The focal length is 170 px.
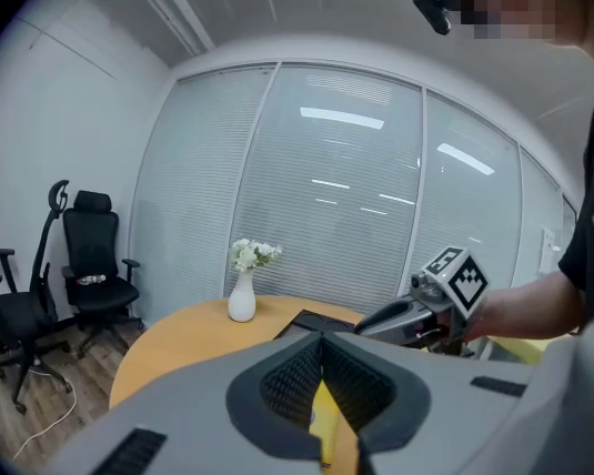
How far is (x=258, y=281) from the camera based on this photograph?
102.8 cm

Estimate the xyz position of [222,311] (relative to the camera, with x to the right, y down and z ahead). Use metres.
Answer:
(-0.308, 0.294, 0.622)

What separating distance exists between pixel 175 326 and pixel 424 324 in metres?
0.650

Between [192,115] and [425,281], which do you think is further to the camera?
[192,115]

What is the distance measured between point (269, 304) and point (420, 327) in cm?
71.5

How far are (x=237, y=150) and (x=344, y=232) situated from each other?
0.882 meters

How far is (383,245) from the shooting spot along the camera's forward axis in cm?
90.0

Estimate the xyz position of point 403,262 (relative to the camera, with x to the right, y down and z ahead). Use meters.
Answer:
(0.635, 0.143, 0.875)

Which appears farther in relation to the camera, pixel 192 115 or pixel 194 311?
pixel 192 115

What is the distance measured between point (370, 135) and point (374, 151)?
11.3 cm

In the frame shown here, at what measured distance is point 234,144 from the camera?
3.451 ft

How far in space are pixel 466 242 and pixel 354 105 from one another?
119.2 centimetres

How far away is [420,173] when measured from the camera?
2.817 ft

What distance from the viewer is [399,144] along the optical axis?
885 millimetres

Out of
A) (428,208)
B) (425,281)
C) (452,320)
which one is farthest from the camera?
(428,208)

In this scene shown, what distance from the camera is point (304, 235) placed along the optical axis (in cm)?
97.9

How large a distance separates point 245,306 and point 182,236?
34.51 inches

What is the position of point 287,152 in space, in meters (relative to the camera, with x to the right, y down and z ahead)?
(-0.069, -0.531, 1.001)

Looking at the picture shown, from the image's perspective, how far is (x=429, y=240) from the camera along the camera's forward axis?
2.783ft

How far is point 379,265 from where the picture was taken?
0.902 meters

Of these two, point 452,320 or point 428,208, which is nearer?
point 452,320

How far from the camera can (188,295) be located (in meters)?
1.104

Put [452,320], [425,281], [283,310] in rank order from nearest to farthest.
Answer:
[452,320] < [425,281] < [283,310]
